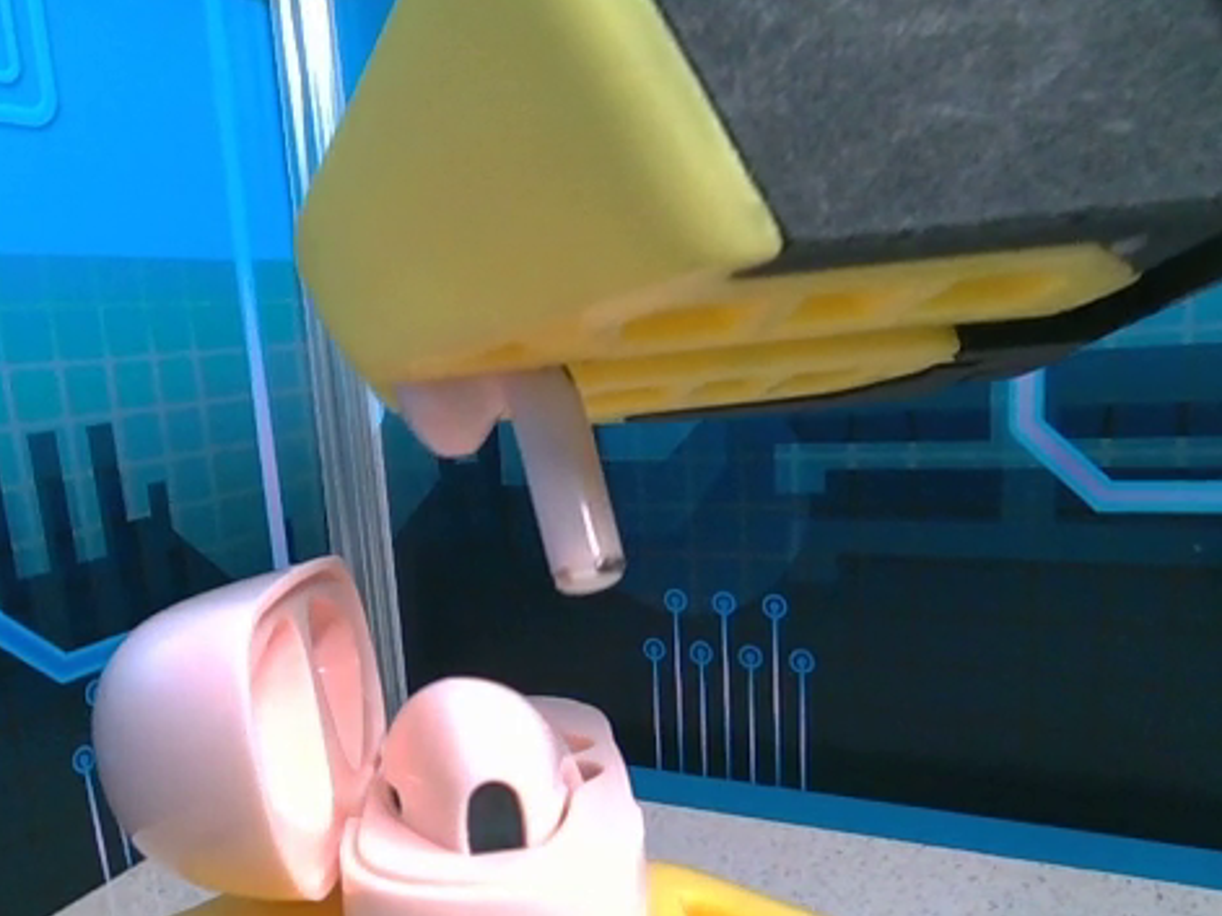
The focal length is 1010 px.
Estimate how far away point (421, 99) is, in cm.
7.1
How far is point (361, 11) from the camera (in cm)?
76.3
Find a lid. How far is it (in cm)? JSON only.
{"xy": [237, 717], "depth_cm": 6.0}
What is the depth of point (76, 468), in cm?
63.8
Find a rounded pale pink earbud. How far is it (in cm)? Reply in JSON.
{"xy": [476, 766], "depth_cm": 6.1}
